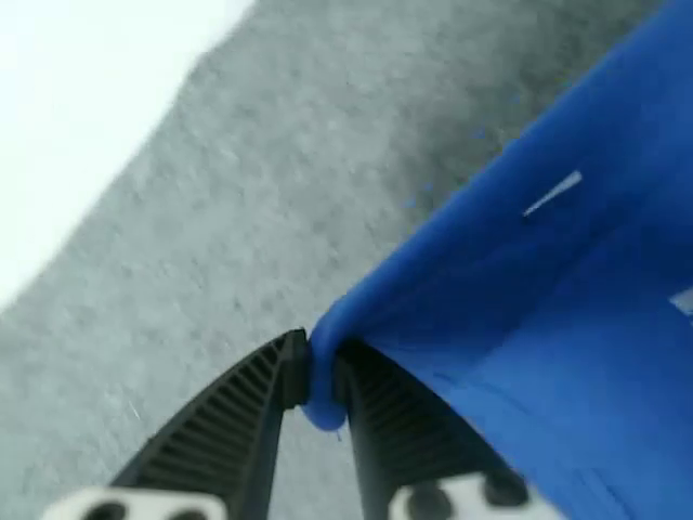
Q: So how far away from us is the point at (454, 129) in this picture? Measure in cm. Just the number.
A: 22.0
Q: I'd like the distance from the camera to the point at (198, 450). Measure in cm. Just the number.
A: 8.7
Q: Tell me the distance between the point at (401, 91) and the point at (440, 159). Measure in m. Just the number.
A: 0.039
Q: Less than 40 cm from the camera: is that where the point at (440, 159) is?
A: yes
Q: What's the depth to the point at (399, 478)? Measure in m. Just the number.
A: 0.082
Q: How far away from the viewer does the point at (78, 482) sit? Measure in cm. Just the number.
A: 33.7
